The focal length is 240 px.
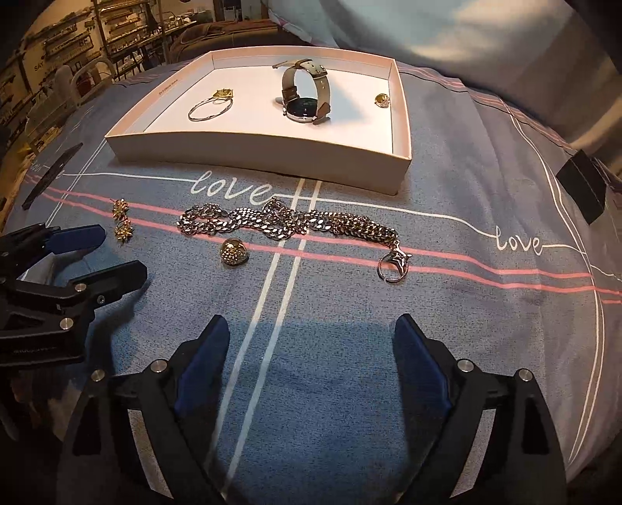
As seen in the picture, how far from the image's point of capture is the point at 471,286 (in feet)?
0.433

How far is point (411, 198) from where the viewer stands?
0.166 metres

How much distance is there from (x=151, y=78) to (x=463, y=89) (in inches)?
24.16

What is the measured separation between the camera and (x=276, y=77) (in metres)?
0.259

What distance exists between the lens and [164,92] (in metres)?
0.218

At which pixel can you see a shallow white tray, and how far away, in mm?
(249, 153), 163 mm

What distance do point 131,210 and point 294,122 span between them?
6.61 inches

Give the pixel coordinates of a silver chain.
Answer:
(288,223)

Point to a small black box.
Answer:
[583,186]

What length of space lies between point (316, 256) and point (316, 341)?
5.2 cm

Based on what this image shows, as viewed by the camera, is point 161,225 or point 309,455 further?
point 161,225

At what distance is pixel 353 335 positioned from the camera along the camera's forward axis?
0.120 m

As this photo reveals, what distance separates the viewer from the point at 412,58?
0.302m

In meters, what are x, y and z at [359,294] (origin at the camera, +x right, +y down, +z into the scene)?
(0.028, 0.024, 0.133)

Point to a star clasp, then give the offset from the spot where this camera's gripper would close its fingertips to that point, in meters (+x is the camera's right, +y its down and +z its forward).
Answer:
(395, 264), offset (0.051, -0.028, 0.012)

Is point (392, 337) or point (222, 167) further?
point (222, 167)

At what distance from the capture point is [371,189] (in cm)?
17.1

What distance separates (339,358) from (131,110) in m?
0.317

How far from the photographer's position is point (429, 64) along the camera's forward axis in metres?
0.295

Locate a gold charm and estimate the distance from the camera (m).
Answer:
(223, 94), 0.227 m

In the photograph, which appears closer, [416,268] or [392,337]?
[392,337]

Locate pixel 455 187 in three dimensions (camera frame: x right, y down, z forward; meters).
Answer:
(0.125, -0.056, 0.174)

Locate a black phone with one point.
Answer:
(51, 175)
